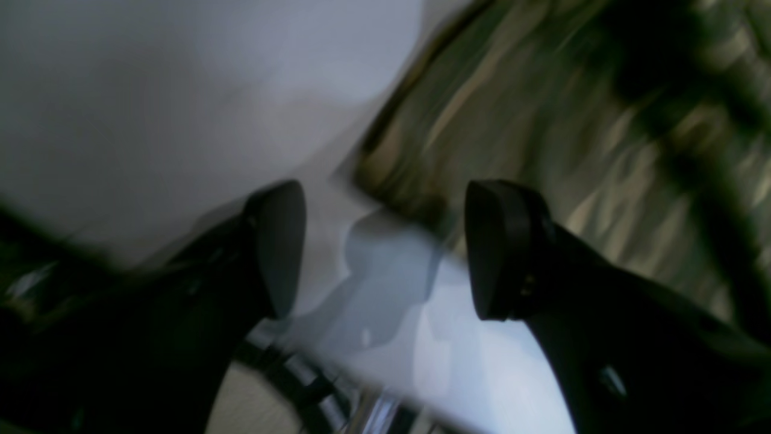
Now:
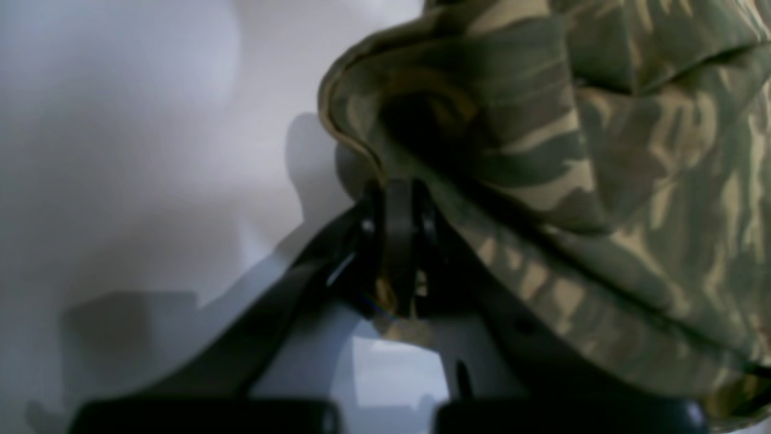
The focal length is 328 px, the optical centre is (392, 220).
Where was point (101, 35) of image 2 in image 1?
out of view
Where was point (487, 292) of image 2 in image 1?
on the gripper
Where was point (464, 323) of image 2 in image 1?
on the gripper
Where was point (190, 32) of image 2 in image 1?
out of view
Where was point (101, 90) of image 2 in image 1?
out of view
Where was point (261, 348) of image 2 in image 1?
on the gripper
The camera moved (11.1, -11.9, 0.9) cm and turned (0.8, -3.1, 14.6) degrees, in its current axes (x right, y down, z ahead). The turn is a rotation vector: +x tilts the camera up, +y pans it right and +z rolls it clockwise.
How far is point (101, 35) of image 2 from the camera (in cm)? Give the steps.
In image 1: out of view, so can't triangulate
Depth by eye ≈ 13.4 cm
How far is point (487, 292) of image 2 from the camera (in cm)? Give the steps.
In image 1: it moves with the camera, so can't triangulate
Depth by eye ≈ 7.0 cm
